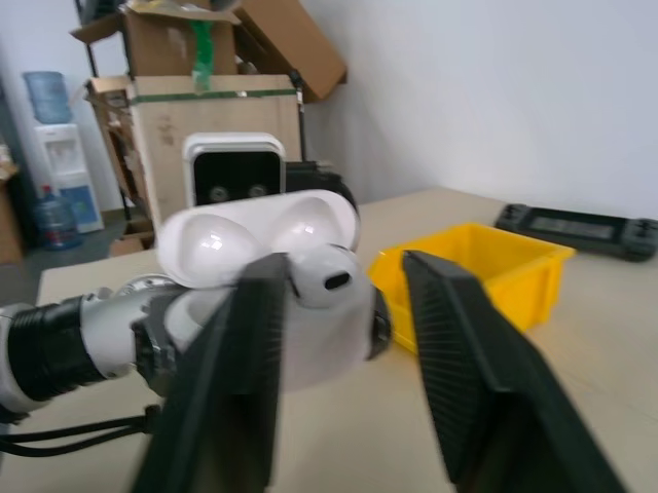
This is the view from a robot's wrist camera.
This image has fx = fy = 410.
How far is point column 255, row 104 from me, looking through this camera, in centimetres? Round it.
Its depth is about 110 cm.
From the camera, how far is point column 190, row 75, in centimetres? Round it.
Close to 102 cm.
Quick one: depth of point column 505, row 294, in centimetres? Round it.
I'd say 34 cm.
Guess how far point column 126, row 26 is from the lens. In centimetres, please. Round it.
I'd estimate 93 cm.
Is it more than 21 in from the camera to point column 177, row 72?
Yep
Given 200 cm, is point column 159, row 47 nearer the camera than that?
Yep
